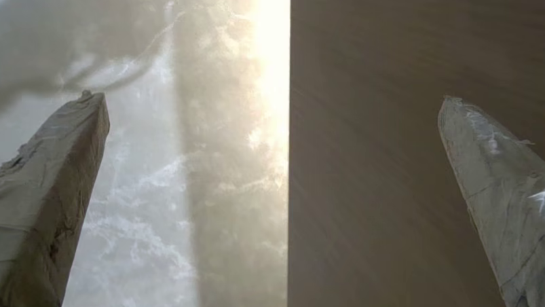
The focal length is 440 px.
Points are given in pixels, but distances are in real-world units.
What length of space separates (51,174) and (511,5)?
0.153 metres

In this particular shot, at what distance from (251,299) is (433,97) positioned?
0.625 m

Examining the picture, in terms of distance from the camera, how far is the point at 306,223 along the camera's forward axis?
0.369 metres

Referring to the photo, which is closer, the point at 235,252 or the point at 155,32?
the point at 155,32

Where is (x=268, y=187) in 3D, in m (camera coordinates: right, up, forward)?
(-0.008, -0.052, 0.665)

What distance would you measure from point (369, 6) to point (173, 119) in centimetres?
38.3

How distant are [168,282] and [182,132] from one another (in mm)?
251

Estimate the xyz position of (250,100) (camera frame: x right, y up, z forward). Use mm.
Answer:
(-31, 71, 596)

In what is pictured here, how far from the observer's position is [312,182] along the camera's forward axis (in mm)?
342

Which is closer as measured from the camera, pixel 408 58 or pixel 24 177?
pixel 24 177

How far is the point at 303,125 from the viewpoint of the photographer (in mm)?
342

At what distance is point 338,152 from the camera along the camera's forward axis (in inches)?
11.60

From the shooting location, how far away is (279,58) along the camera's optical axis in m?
0.589

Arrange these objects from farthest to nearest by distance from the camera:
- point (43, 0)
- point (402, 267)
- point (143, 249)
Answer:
point (143, 249), point (43, 0), point (402, 267)

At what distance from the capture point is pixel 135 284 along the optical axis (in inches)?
25.82

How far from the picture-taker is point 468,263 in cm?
19.6

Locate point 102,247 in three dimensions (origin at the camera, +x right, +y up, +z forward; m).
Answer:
(-0.244, -0.134, 0.610)

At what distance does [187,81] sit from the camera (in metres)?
0.552

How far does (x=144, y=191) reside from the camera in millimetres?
595

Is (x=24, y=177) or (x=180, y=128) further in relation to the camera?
(x=180, y=128)

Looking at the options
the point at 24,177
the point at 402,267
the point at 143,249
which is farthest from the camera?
the point at 143,249

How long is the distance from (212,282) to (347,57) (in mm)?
535

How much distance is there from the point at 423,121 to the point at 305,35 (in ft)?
0.428
